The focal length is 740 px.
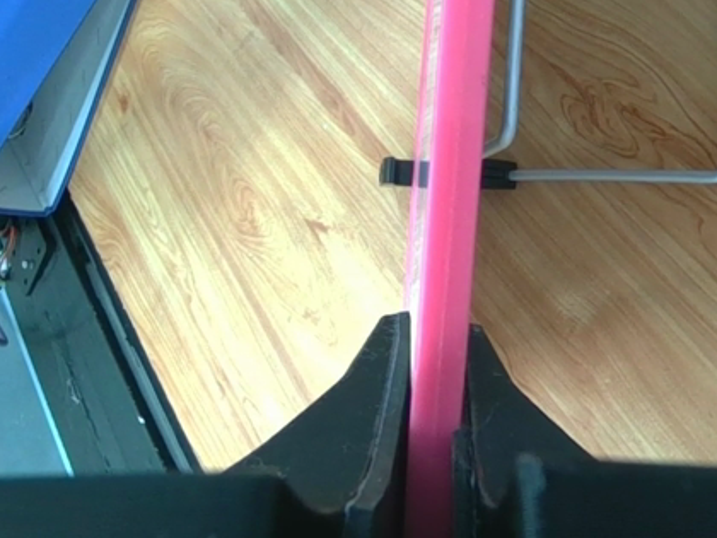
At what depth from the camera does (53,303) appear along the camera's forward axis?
0.698 metres

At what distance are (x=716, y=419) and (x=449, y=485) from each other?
0.228m

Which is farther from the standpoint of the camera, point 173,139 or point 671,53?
point 173,139

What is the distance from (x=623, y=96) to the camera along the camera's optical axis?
0.305 m

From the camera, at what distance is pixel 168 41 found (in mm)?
569

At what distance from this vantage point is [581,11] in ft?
1.048

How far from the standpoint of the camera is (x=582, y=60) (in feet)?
1.048

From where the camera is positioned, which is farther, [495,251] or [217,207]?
[217,207]

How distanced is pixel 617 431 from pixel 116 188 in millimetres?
463

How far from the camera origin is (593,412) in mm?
316

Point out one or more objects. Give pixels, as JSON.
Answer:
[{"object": "wire stand", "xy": [632, 176]}]

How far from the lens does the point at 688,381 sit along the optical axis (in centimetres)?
28.6

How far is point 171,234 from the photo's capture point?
564 mm

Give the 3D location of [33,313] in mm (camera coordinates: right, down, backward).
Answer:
(-305, 41, -728)

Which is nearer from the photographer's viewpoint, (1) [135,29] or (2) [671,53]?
(2) [671,53]

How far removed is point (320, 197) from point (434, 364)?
0.357 meters

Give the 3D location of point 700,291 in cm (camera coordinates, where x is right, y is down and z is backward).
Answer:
(13.7, 0.9, -28.2)

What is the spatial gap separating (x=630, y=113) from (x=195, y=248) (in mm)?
336
